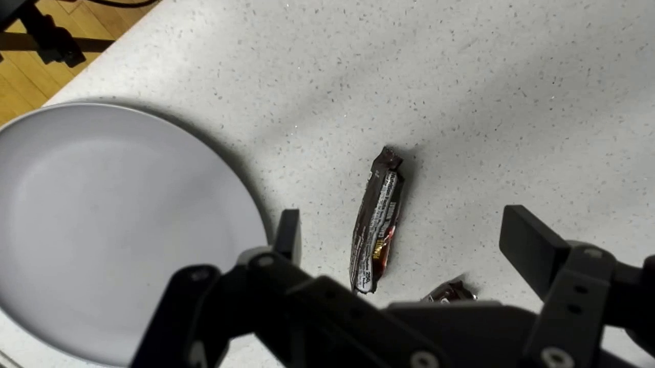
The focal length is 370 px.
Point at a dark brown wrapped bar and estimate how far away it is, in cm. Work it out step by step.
Pixel: (376, 225)
Edges: (358, 216), (396, 226)
Apparent size = √((396 − 358)² + (226 − 216)²) = 39 px
Actual size ≈ 3.4 cm
Distance = focal length × actual size / apparent size = 370 × 3.4 / 39 = 32.3 cm
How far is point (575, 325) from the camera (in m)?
0.077
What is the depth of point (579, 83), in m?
0.300
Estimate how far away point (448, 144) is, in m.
0.316
